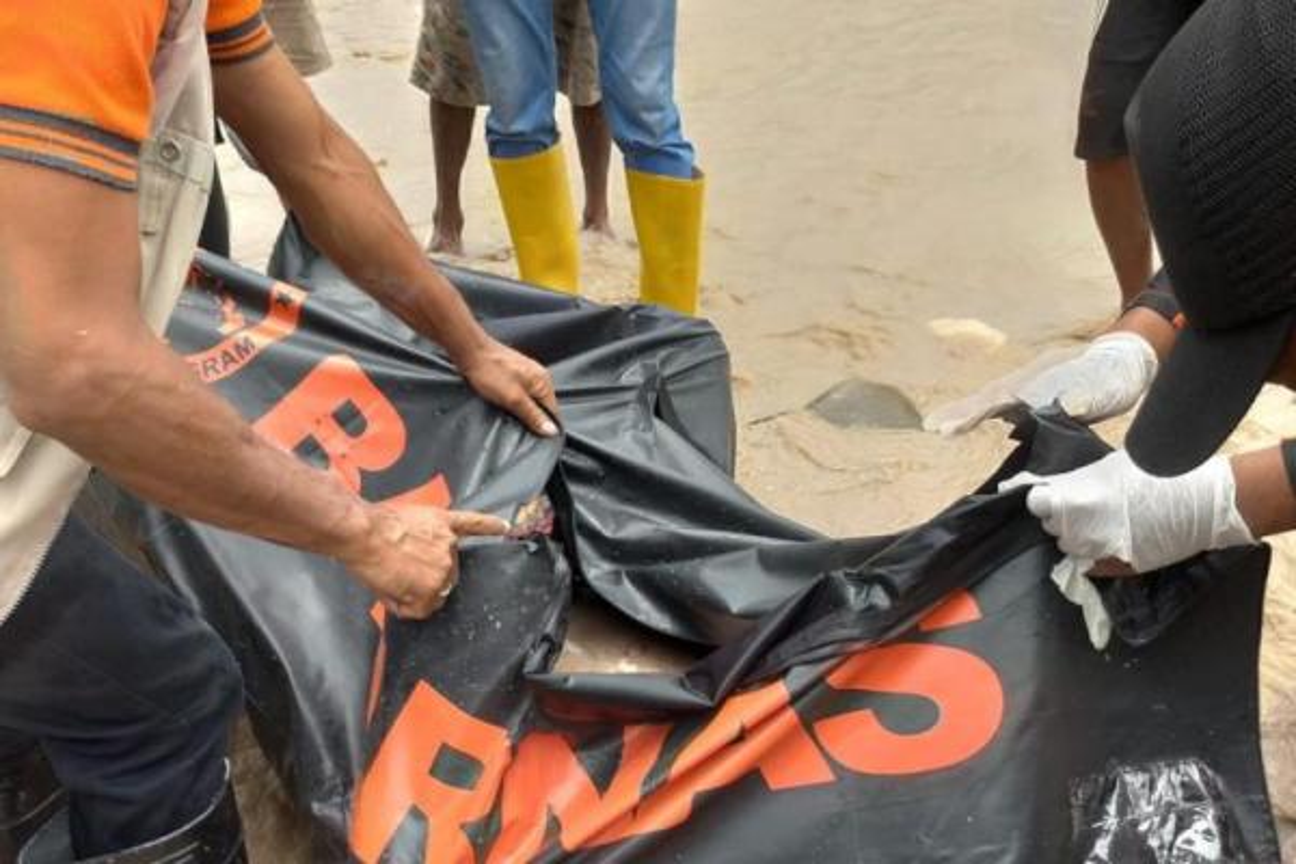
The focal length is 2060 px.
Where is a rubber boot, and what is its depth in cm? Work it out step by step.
Pixel: (541, 219)
Edges: (525, 156), (558, 290)
Span in the image = √((558 - 525)² + (290 - 156)²) = 138 px
Physical span ≈ 20.9 cm
Depth = focal length · physical span / span in the image = 2060 · 20.9 / 138 = 312.0 cm
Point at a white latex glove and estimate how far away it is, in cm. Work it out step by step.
Pixel: (1130, 521)
Edges: (1048, 532), (1236, 504)
Span in the image = √((1236 - 1048)² + (532 - 504)²) = 190 px
Physical span ≈ 17.5 cm
Depth = focal length · physical span / span in the image = 2060 · 17.5 / 190 = 189.7 cm
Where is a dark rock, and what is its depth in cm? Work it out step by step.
Pixel: (867, 407)
Edges: (811, 402), (921, 415)
Span in the image = √((921 - 811)² + (415 - 402)²) = 111 px
Physical span ≈ 17.3 cm
Depth = focal length · physical span / span in the image = 2060 · 17.3 / 111 = 321.1 cm
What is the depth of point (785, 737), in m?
1.937
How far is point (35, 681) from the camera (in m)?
1.848
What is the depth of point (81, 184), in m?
1.571
